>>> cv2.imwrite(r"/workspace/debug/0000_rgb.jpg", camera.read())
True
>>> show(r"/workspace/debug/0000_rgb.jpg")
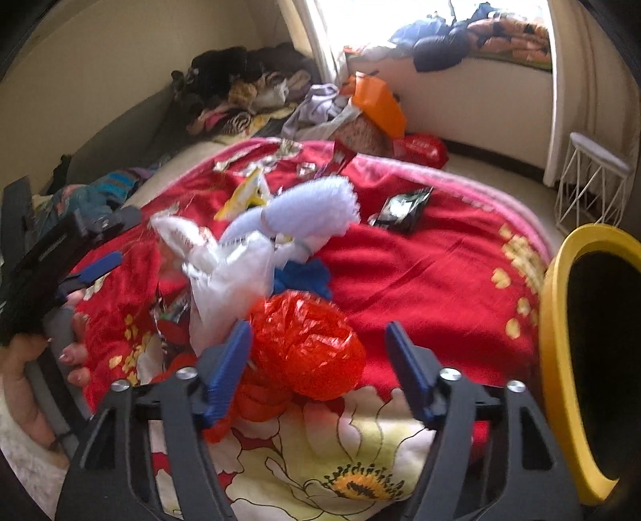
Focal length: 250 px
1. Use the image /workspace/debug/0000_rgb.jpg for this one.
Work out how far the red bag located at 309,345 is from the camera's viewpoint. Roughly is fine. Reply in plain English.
Close to 112mm.
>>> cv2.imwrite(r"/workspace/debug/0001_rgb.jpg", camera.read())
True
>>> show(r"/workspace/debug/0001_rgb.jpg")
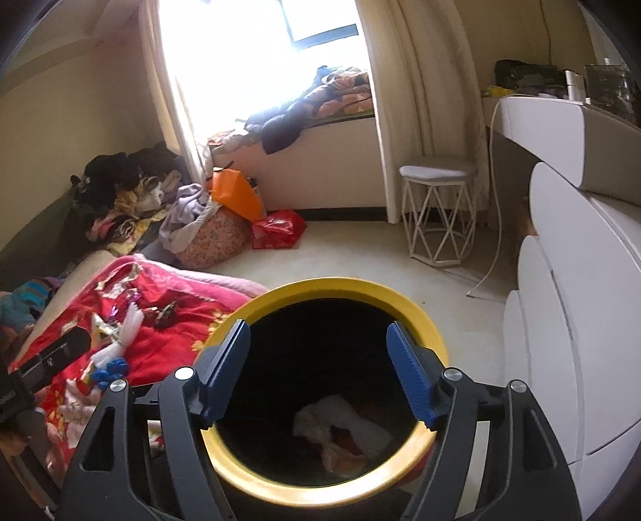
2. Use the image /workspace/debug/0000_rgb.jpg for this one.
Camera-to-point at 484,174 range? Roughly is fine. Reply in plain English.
1069mm or so.
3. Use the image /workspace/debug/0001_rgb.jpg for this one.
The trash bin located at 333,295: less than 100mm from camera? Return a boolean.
false
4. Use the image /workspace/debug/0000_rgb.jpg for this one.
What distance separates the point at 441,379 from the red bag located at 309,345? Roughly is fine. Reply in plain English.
Roughly 63mm.
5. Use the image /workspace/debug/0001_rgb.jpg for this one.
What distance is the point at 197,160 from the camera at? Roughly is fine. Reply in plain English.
I'd say 1653mm.
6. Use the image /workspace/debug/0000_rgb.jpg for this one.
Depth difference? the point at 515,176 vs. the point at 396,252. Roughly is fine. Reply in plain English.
That's about 781mm.
